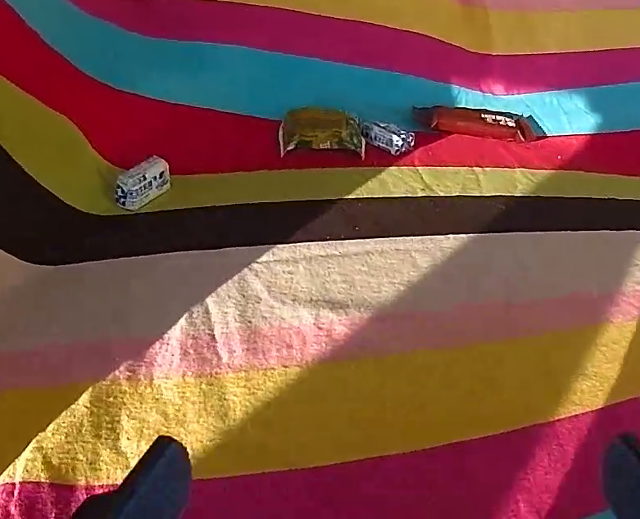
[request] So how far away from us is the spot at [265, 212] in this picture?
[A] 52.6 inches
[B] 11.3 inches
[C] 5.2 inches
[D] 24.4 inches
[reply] B
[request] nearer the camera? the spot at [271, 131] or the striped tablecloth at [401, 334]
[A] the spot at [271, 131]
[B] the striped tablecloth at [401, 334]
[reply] B
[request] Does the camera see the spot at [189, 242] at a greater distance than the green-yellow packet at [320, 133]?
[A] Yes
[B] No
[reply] B
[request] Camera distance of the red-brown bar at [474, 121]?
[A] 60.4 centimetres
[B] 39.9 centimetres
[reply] B
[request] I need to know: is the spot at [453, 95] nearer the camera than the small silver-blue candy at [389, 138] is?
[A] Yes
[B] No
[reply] B
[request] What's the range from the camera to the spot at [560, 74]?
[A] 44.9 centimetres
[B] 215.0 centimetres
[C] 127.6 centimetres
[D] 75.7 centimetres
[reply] A
